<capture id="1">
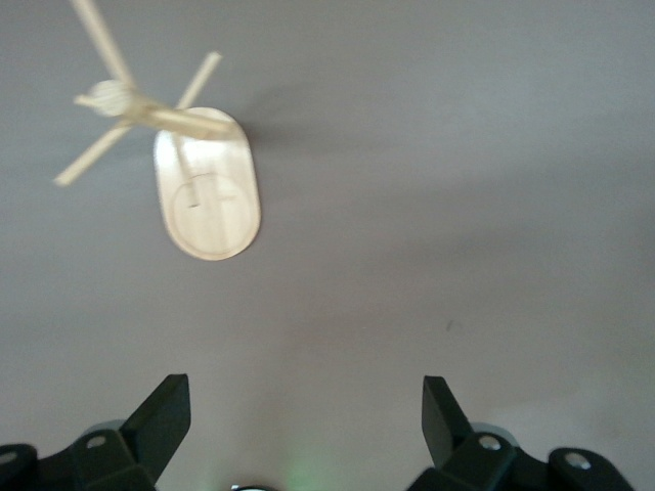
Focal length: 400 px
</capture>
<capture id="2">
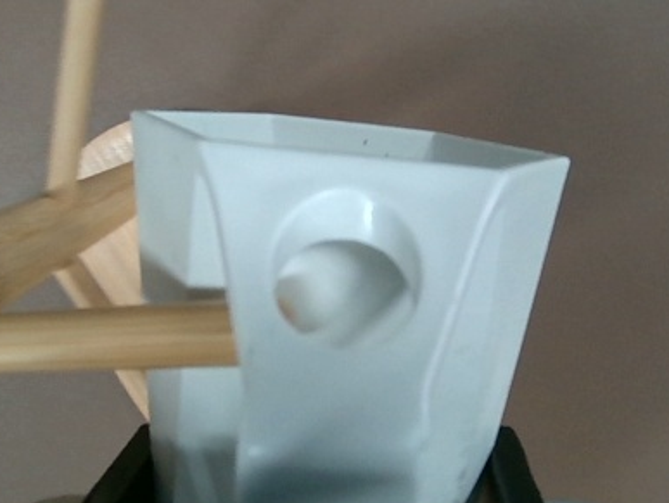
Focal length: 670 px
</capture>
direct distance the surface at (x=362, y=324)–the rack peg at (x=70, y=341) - 4.7 cm
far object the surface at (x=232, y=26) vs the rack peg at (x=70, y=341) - the surface at (x=232, y=26)
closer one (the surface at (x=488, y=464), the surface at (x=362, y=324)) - the surface at (x=362, y=324)
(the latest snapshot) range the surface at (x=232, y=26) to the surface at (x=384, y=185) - 27.4 cm
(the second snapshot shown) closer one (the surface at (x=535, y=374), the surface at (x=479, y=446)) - the surface at (x=479, y=446)
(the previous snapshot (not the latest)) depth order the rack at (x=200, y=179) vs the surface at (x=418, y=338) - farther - the surface at (x=418, y=338)
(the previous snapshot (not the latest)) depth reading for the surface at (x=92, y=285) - 58.8 cm
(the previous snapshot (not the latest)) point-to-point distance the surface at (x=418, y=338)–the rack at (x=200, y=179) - 42.5 cm
